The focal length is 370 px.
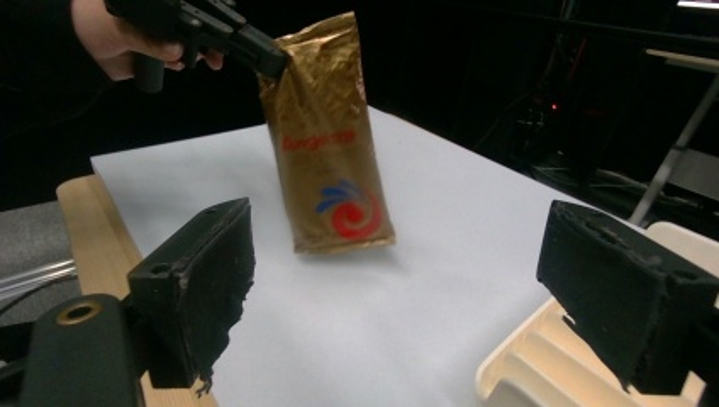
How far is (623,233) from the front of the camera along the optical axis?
7.6 centimetres

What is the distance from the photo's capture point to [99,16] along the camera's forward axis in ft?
0.869

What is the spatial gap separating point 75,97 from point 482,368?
380mm

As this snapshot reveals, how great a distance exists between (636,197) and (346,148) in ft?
6.400

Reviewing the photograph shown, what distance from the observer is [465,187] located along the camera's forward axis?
1.676 feet

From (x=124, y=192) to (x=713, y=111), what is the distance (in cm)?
174.6

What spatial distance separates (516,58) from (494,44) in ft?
0.337

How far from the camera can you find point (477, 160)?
0.587m

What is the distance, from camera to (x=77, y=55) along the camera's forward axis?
0.282 meters

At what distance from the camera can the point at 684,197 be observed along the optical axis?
1695 mm

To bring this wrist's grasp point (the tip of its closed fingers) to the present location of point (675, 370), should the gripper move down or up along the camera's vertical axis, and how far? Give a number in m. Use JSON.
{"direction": "down", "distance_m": 0.022}

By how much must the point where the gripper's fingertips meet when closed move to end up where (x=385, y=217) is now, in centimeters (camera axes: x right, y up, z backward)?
(1.6, -0.4, -22.0)

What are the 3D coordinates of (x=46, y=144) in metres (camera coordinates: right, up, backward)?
(-1.046, 0.200, -1.226)

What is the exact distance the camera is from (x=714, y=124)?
1.294m

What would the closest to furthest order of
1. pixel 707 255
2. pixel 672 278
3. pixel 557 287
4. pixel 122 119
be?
pixel 672 278 < pixel 557 287 < pixel 707 255 < pixel 122 119

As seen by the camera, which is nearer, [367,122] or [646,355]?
[646,355]

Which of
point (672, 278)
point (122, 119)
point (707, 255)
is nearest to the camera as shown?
point (672, 278)

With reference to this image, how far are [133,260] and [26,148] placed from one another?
1219mm

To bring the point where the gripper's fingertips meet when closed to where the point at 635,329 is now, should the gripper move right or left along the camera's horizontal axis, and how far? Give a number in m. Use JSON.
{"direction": "right", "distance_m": 0.042}

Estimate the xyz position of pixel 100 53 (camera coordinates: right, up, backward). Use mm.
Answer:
(-201, 118, -285)

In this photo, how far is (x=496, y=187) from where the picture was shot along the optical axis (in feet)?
1.695

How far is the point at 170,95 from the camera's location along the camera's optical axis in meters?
1.332

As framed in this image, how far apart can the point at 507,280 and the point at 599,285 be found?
304mm

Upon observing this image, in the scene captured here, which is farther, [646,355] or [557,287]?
[557,287]

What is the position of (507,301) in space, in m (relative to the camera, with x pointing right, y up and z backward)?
(0.138, -0.089, -0.338)

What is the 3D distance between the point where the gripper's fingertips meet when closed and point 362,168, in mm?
200
